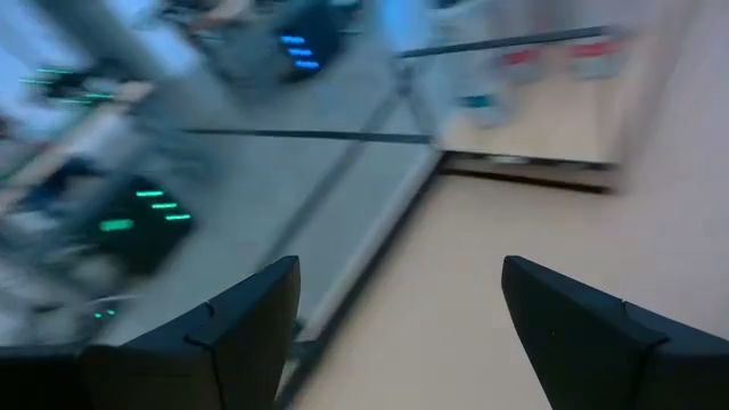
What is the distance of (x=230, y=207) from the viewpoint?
7.223 ft

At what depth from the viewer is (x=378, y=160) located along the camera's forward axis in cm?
187.3

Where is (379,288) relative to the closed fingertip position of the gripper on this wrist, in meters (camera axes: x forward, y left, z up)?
(0.353, -0.005, -0.081)

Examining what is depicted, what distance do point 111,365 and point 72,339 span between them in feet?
8.05

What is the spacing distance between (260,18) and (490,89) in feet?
8.75

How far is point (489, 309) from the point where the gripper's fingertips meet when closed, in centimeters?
31.7

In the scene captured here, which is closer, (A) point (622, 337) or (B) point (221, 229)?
(A) point (622, 337)

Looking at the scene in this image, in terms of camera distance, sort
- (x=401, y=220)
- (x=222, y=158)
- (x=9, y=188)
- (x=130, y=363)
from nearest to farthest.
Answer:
(x=130, y=363) < (x=401, y=220) < (x=9, y=188) < (x=222, y=158)

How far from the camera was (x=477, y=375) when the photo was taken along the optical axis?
342mm

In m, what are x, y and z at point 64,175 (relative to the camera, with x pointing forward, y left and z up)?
(1.950, 1.622, 0.175)

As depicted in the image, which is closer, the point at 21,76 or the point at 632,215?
the point at 632,215

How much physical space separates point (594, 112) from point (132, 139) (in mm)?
2406

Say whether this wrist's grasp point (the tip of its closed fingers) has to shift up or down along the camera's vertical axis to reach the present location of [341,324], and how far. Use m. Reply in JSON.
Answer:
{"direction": "down", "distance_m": 0.113}

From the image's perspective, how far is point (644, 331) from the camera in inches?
2.43

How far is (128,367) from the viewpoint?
4.1cm

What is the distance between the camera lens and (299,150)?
93.15 inches

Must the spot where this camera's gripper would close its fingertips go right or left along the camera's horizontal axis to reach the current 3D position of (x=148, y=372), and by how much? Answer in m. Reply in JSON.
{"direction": "left", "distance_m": 0.037}

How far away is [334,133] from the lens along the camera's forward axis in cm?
231.5

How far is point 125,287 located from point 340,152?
4.670 feet

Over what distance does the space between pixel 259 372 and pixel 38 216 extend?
96.87 inches

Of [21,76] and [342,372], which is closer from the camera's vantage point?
[342,372]

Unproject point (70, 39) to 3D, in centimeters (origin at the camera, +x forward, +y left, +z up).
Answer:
(217.1, 177.0, 100.7)

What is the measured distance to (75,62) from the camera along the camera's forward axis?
2178 mm

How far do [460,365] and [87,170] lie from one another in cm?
237.1

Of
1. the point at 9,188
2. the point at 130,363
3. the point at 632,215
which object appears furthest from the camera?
the point at 9,188

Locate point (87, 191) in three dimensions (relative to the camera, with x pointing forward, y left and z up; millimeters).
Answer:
(1985, 1526, 91)

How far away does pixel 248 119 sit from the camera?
287.6 centimetres
